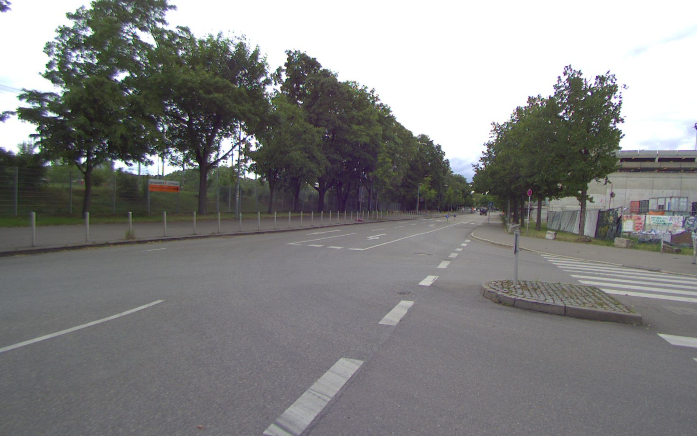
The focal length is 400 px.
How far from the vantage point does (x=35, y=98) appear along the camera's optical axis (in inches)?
763

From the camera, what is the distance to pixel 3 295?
20.7 feet

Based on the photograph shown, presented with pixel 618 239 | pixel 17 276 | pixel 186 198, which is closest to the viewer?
pixel 17 276

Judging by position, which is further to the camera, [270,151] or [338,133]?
[338,133]

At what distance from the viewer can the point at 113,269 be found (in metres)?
8.82

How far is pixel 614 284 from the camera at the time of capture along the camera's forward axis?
30.2 feet

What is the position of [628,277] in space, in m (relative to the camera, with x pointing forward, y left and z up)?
(10.59, -7.39, -1.49)

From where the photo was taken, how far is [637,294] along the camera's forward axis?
27.1 ft

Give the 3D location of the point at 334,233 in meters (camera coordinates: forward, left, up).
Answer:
(20.71, 0.73, -0.75)

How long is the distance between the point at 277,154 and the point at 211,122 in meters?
6.50

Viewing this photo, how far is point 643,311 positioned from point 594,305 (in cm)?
121

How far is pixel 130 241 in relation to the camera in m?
13.4

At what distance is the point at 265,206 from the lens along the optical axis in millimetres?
38858

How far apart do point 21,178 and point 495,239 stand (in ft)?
80.1

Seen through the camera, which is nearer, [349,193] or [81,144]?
[81,144]

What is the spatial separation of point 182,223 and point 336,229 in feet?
26.7

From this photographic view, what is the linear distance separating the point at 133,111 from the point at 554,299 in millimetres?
20448

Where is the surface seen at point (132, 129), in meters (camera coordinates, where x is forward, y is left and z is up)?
(19.73, 10.56, 4.18)

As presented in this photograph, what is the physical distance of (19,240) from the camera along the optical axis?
12016 millimetres

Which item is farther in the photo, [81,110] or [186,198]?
[186,198]

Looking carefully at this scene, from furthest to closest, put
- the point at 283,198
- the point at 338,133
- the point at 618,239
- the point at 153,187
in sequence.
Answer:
the point at 283,198 > the point at 338,133 > the point at 153,187 > the point at 618,239

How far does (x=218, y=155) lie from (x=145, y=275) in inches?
825

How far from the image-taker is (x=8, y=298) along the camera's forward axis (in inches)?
244
